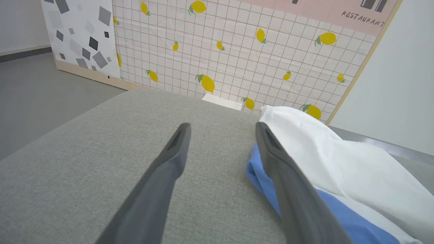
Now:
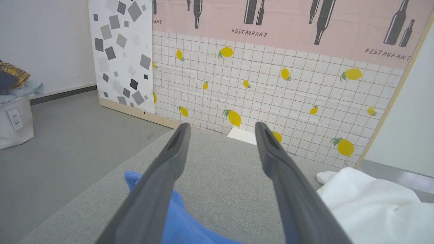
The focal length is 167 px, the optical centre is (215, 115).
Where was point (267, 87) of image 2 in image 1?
[241, 50]
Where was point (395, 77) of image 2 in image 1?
[367, 43]
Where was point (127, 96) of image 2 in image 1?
[87, 58]
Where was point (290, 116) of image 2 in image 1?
[264, 82]
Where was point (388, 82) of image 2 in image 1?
[360, 48]
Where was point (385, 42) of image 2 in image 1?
[362, 5]
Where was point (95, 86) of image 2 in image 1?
[49, 47]
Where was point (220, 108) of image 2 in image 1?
[192, 72]
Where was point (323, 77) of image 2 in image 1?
[298, 41]
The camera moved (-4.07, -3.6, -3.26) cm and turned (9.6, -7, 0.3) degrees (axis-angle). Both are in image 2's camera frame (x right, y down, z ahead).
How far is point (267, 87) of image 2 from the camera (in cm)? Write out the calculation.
In image 1: (241, 50)
Lens distortion: small
Without the rotation = (241, 50) rotated by (-9.6, 7, -0.3) degrees = (260, 79)
Parallax in y = 79 - 87 = -8 px, too small to triangulate
Estimated depth ≈ 88.1 cm
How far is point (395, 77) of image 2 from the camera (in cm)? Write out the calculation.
In image 1: (367, 43)
Lens distortion: too large to triangulate
Estimated depth ≈ 67.3 cm
